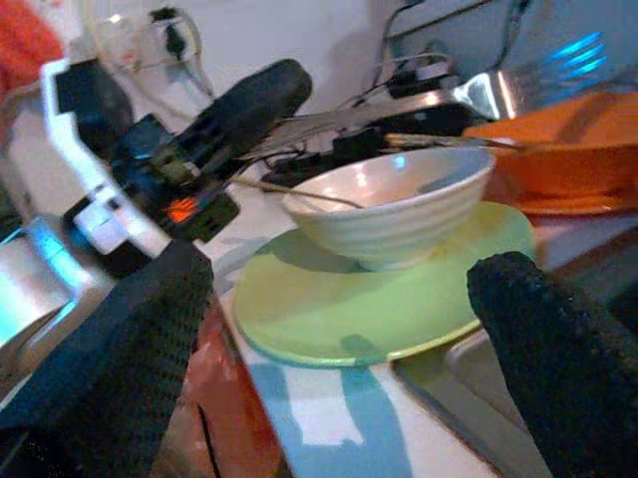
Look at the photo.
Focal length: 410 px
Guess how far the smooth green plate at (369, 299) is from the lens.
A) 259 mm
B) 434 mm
A)
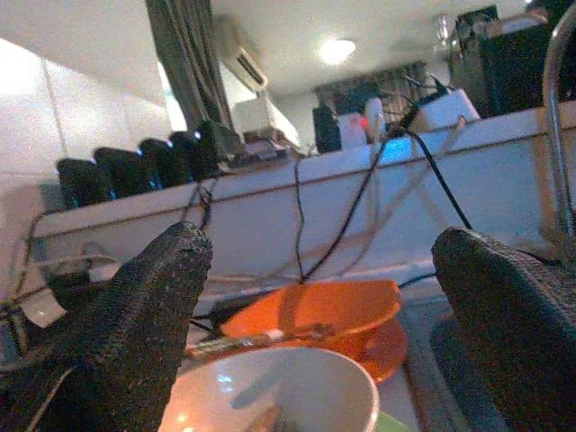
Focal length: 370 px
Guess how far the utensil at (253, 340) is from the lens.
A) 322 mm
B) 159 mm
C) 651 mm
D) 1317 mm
A)
